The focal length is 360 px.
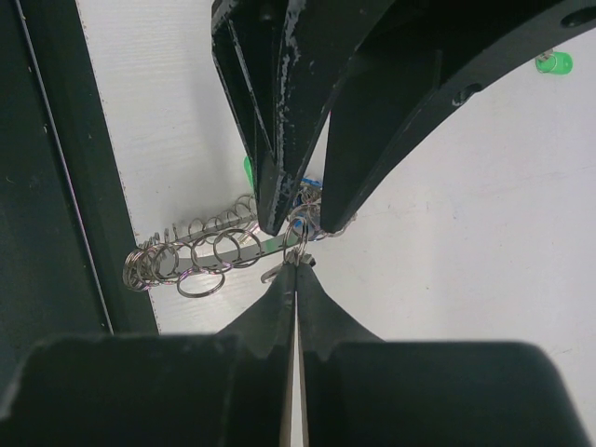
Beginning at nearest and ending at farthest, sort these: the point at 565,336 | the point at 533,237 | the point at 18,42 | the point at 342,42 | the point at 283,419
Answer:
the point at 283,419 < the point at 342,42 < the point at 18,42 < the point at 533,237 < the point at 565,336

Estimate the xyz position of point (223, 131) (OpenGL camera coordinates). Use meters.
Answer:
(-0.060, 0.078, -0.291)

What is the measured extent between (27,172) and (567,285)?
560 mm

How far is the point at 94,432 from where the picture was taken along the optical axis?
0.094 feet

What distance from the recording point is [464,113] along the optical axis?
1.170ft

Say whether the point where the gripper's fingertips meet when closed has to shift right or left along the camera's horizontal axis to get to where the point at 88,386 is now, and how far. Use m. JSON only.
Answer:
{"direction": "left", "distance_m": 0.017}

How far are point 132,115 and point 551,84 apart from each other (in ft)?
1.369

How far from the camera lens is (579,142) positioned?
0.410 m

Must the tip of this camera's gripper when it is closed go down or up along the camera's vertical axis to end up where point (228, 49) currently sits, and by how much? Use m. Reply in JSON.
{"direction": "up", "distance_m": 0.082}

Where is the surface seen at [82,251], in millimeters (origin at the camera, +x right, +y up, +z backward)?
(-163, -18, -271)

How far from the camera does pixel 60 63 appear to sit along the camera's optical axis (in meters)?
0.251

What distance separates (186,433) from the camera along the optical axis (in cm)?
2.8

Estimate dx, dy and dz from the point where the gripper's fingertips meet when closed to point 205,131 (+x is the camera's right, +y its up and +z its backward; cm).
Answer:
(-7.3, 9.4, -13.7)

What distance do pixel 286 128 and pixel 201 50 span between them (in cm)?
21.3

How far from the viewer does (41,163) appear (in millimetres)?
254

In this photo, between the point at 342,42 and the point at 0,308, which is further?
the point at 0,308

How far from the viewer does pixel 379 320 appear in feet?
1.186

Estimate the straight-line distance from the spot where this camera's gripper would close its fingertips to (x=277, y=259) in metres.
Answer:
0.171

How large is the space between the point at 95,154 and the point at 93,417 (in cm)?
28.0

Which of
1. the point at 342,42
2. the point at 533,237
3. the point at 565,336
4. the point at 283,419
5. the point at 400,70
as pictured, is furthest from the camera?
the point at 565,336

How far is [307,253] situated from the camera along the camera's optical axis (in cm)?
32.8

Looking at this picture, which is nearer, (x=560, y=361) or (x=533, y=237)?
(x=533, y=237)

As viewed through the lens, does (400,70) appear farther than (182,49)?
No

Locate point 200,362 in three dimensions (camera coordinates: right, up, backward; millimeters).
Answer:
(-9, -12, -32)

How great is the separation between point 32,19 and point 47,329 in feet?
0.716

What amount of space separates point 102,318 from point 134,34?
215 millimetres

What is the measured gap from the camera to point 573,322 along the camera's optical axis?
0.451 m
